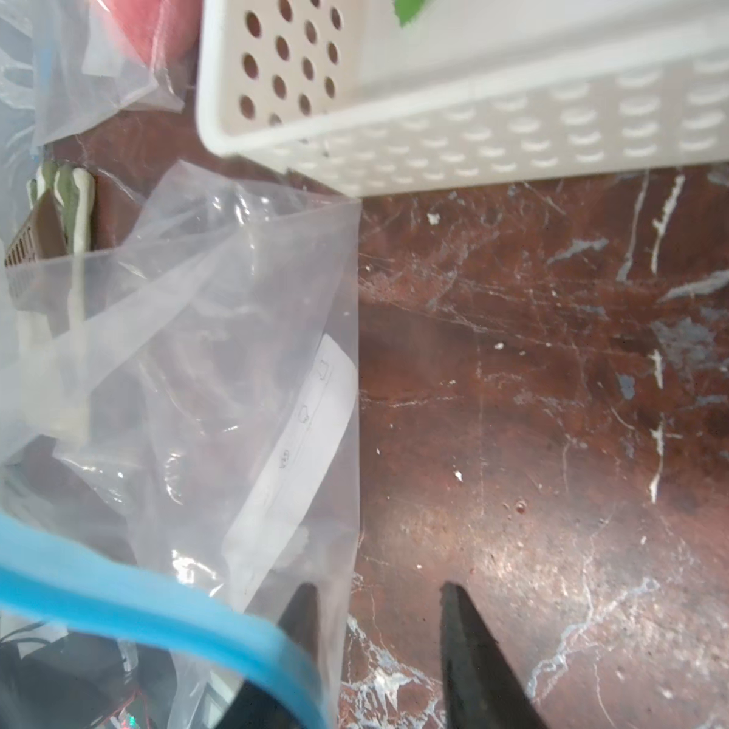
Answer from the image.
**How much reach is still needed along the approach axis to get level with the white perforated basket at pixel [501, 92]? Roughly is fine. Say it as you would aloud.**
Fifty-five millimetres.

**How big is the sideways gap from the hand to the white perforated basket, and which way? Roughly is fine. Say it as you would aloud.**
Right by twenty-nine millimetres.

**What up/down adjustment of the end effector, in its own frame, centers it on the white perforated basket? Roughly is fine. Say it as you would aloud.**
Up by ninety-nine millimetres.

